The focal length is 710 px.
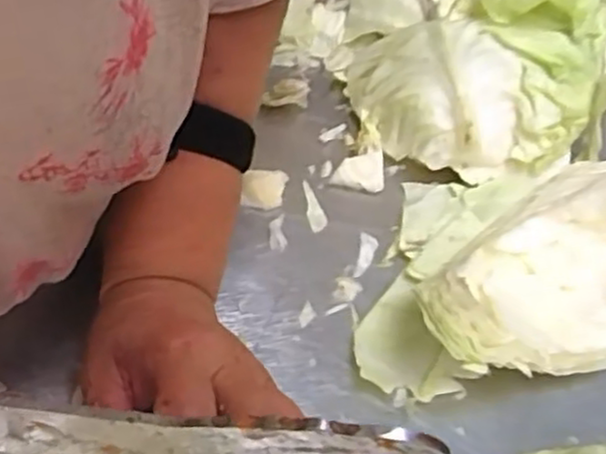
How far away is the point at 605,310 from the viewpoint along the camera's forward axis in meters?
0.386

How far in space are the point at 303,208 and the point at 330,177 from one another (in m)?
0.028

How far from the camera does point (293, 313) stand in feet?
1.267

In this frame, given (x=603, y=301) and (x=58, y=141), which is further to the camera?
(x=603, y=301)

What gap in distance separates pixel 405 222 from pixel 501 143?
7.6cm

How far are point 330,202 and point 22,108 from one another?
264mm

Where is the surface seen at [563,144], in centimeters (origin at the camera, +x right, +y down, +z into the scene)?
(14.6, -4.3, 46.0)

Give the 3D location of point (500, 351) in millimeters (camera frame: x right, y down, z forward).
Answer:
(88, 60, 343)

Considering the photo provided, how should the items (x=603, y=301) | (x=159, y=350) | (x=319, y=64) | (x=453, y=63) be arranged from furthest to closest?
(x=319, y=64) → (x=453, y=63) → (x=603, y=301) → (x=159, y=350)

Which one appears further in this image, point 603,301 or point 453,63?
point 453,63

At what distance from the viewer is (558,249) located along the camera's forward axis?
1.353ft

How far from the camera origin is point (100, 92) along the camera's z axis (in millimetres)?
199

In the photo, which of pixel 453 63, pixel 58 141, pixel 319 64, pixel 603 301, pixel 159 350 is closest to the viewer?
pixel 58 141

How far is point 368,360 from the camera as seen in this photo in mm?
370

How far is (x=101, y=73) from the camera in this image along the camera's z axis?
0.196 meters

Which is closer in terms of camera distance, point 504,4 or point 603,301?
point 603,301

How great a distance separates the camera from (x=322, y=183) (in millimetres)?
438

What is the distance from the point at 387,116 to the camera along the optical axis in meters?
0.455

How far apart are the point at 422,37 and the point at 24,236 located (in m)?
0.299

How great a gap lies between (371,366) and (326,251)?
7.5 centimetres

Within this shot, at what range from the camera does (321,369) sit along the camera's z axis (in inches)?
14.60

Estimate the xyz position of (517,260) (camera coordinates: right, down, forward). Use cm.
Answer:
(10.8, 2.0, 40.0)

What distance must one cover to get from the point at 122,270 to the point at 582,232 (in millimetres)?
244
